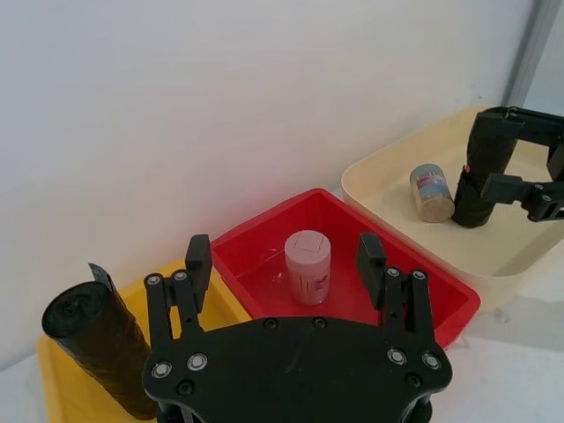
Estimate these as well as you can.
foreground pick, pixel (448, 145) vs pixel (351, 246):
Pixel (351, 246)
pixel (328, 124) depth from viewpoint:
50.6 cm
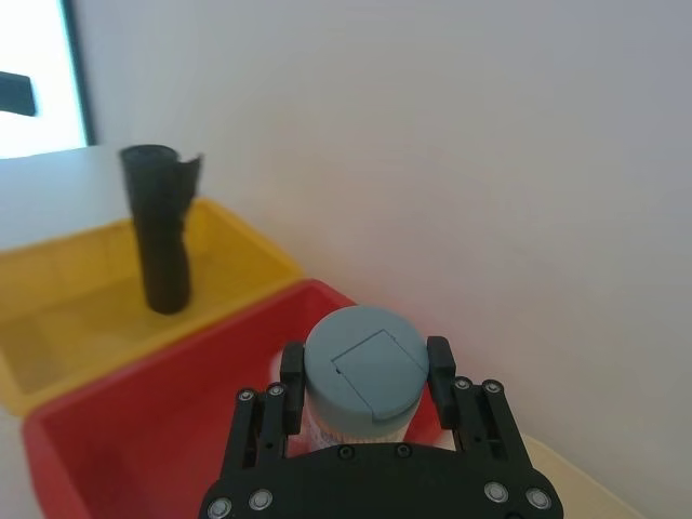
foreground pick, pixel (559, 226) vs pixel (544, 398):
Pixel (559, 226)
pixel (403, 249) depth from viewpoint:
42.4 cm
